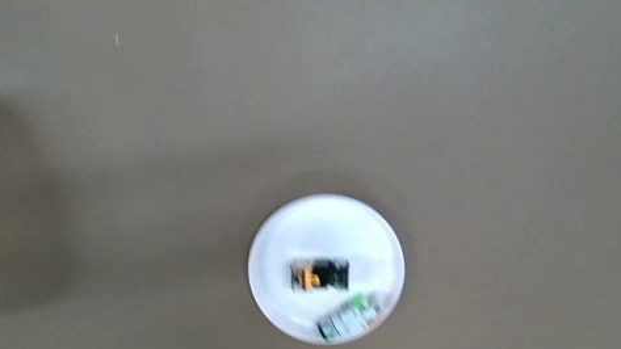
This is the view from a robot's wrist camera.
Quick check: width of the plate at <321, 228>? 184 mm.
